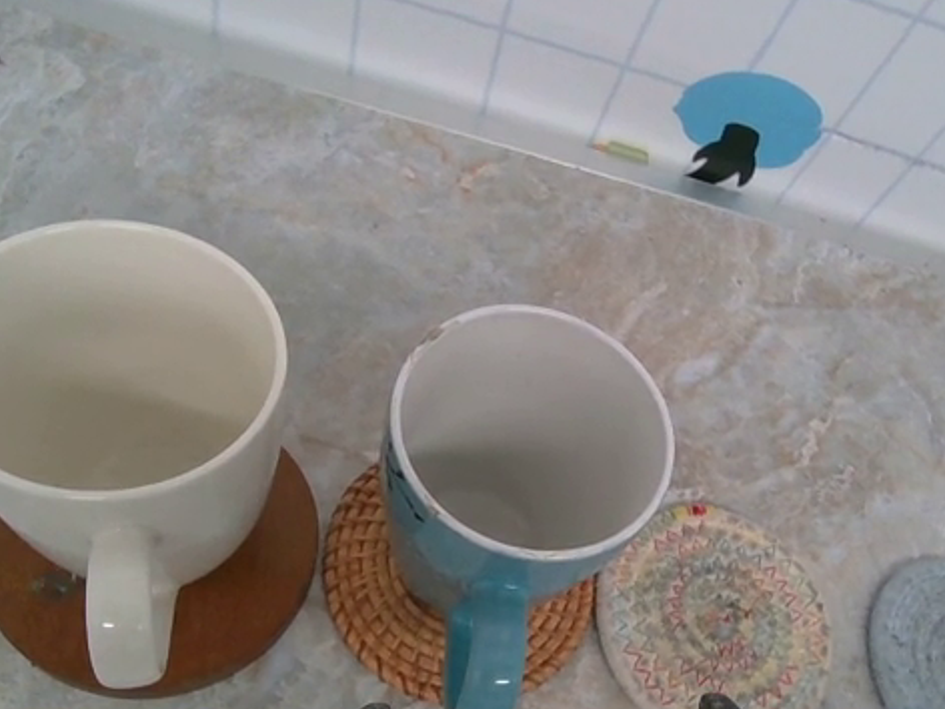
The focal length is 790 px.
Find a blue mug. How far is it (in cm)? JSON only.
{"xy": [529, 435], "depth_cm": 28.0}
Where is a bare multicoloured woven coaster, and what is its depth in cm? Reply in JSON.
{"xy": [707, 607], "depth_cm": 32.8}
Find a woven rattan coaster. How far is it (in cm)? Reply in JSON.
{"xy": [387, 627], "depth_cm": 28.6}
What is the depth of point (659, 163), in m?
0.496
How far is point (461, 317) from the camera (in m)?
0.227
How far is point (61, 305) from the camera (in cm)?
21.0
